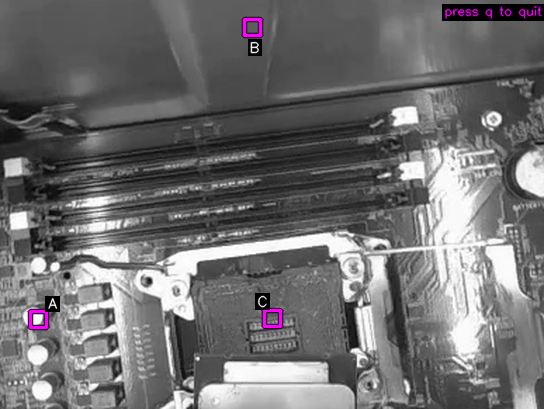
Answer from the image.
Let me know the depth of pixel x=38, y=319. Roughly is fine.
21 centimetres
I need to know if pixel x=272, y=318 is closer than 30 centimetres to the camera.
yes
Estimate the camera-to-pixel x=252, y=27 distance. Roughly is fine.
14 centimetres
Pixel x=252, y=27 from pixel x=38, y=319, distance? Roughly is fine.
14 centimetres
